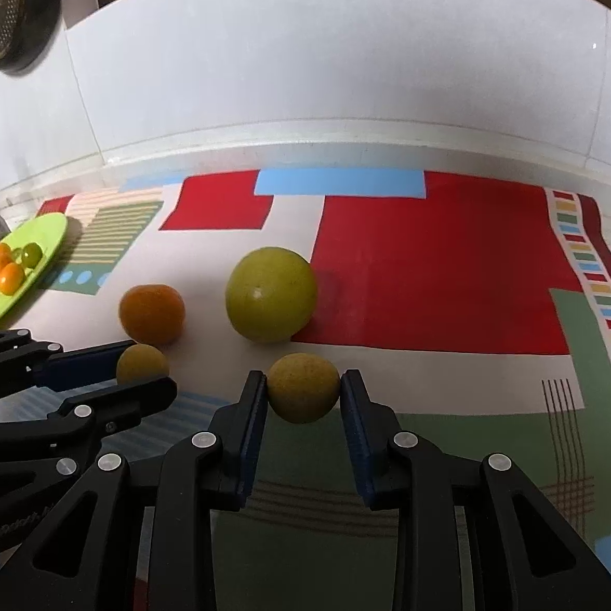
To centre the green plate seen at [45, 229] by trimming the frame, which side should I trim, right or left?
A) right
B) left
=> A
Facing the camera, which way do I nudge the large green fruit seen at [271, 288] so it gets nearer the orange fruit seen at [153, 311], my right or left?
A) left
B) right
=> B
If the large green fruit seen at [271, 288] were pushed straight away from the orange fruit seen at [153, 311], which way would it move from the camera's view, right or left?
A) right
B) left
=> A
